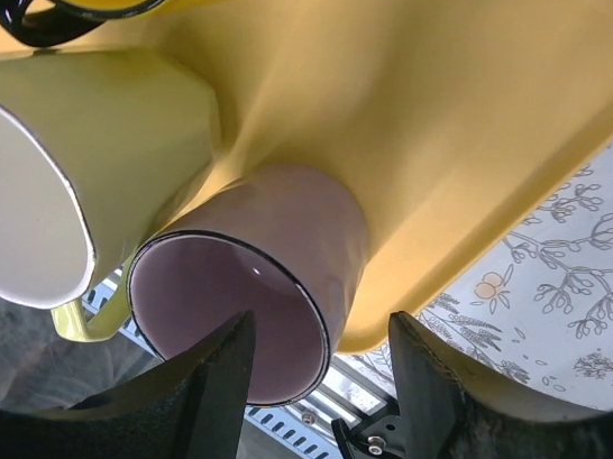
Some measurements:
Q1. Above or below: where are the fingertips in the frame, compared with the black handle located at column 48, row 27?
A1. Below.

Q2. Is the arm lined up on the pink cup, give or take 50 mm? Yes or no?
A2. Yes.

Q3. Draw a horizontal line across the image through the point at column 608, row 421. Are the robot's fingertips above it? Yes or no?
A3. Yes.

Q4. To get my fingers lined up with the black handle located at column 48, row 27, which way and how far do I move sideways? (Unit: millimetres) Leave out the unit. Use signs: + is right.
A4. -91

